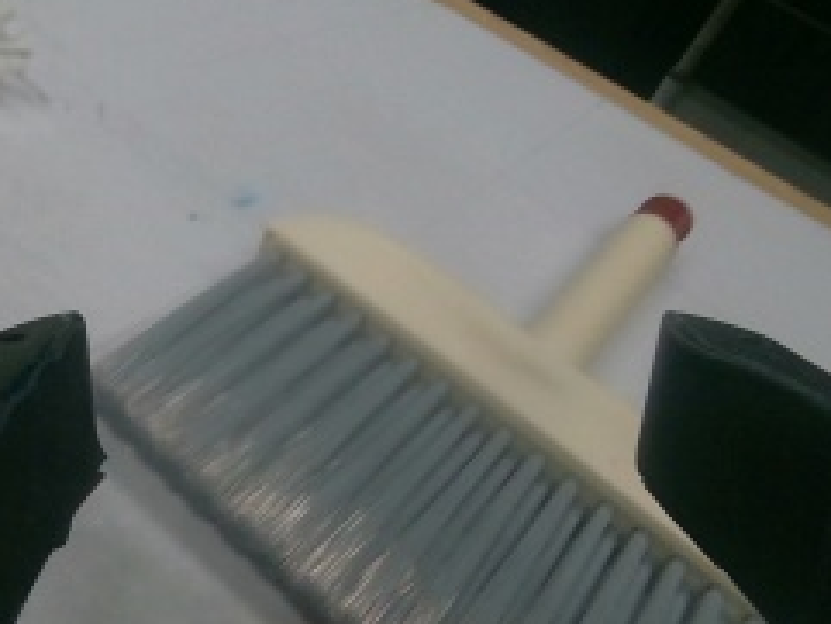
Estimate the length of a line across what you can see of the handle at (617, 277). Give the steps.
Real size ~ 2.1 cm
Endpoints: (593, 255), (639, 297)
Size in the image = sqrt((639 - 593)**2 + (297 - 255)**2) = 62 px
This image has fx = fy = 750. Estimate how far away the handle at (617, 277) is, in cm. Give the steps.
Depth = focal length * real size / size in the image = 750 * 2.1 / 62 = 25.4 cm
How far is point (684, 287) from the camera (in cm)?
30.0
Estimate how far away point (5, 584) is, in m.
0.07
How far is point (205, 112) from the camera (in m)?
0.28
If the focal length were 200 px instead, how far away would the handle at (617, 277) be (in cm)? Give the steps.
Depth = focal length * real size / size in the image = 200 * 2.1 / 62 = 6.8 cm
